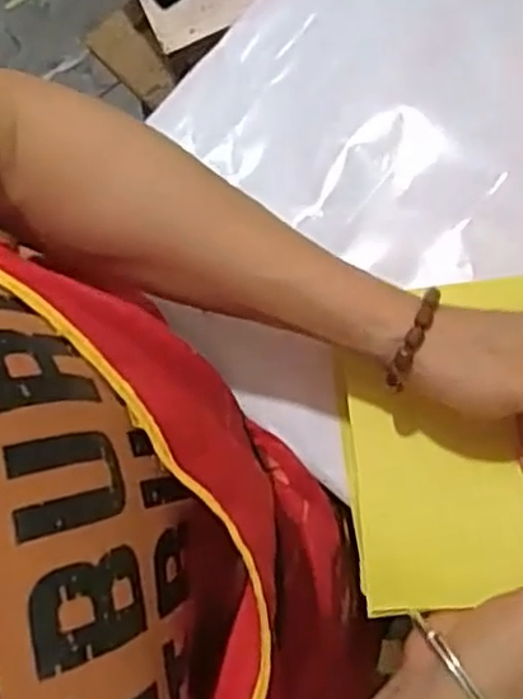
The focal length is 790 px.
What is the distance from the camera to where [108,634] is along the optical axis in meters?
0.190

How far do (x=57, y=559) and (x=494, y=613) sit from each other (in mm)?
213

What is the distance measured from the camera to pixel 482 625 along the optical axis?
33.0 cm

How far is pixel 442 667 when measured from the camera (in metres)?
0.325

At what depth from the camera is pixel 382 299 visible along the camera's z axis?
339mm

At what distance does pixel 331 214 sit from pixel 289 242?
0.401 ft

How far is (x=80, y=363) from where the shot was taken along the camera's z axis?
213 mm

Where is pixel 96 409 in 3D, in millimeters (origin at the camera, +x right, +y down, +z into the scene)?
(-39, 14, 208)

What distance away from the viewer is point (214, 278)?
350 mm

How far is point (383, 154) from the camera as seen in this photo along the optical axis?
0.465 metres

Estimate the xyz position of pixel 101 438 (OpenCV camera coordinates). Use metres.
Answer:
(-0.037, 0.021, 0.205)

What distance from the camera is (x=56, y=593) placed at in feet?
0.608

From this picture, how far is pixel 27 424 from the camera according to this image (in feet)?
0.624

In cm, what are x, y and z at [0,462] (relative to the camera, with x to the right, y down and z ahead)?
(-5.4, 2.3, 18.5)
